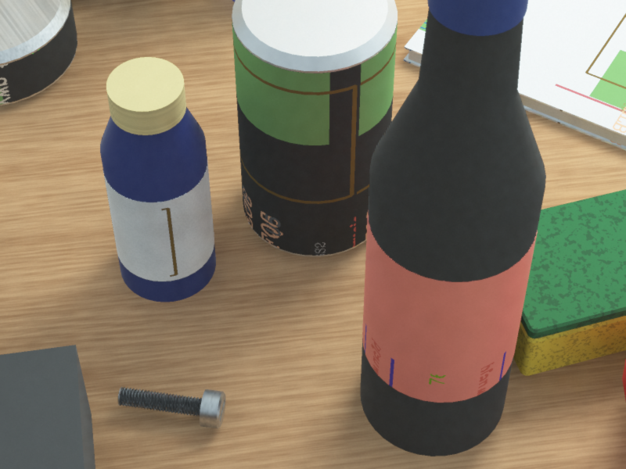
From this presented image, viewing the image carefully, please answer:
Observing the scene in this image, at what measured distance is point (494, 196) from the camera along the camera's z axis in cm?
46.0

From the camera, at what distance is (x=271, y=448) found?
1.886 feet

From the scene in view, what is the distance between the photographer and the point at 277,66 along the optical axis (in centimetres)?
54.8

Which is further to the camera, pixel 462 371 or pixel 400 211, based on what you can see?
pixel 462 371

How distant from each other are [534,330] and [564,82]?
171mm

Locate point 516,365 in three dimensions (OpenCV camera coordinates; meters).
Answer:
(0.086, 0.055, 0.601)

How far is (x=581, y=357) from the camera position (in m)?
0.597

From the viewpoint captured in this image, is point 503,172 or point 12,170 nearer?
point 503,172

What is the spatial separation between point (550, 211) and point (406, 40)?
158mm

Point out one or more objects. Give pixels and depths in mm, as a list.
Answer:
- bottle [157, 182]: 562 mm
- bolt [178, 404]: 576 mm

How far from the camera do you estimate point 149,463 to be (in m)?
0.571

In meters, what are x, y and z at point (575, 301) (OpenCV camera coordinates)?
(0.107, 0.027, 0.580)

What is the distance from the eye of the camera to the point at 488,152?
1.479 ft

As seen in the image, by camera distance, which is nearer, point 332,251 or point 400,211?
point 400,211

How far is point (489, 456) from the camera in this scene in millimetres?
573

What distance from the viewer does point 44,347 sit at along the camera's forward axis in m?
0.607

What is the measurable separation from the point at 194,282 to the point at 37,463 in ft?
0.430

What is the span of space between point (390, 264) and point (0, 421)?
0.157 m
